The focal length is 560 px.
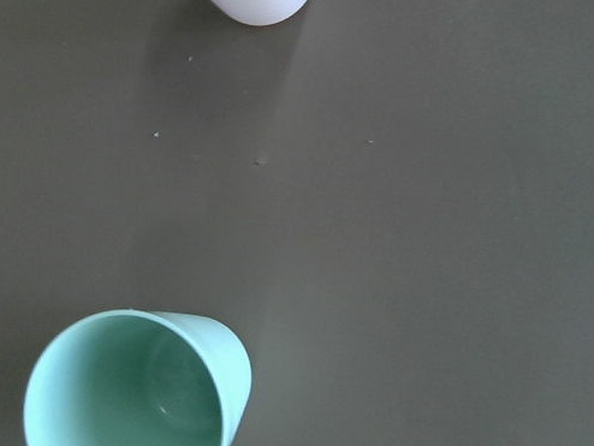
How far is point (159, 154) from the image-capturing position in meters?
0.293

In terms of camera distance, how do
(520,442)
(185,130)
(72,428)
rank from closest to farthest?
(72,428) < (520,442) < (185,130)

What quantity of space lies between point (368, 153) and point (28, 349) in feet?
0.677

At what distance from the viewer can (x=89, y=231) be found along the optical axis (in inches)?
11.67

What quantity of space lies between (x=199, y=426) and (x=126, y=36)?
209mm

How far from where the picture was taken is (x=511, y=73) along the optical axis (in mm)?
268

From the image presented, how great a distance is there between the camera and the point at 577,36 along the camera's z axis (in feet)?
0.867

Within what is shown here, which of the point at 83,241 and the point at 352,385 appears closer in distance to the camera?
the point at 352,385

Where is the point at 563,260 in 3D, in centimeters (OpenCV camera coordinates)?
(12.2, 1.7, 25.9)

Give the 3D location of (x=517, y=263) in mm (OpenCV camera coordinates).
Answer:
(103, 19, 262)

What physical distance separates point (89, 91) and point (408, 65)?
173 mm

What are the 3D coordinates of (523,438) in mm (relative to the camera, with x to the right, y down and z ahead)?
(102, 97, 256)

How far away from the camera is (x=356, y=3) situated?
28.3cm

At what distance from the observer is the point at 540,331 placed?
0.258 metres

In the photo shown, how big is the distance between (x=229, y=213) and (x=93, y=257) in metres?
0.078

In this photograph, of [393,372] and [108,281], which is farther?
[108,281]

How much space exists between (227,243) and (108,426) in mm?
99

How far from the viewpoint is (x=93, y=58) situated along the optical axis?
304 mm

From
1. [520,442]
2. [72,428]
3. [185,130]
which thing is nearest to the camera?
[72,428]

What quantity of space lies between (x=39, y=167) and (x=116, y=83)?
0.207 ft

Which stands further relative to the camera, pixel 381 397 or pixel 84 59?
pixel 84 59

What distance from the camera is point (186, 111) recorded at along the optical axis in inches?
11.53

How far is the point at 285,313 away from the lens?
0.277 m
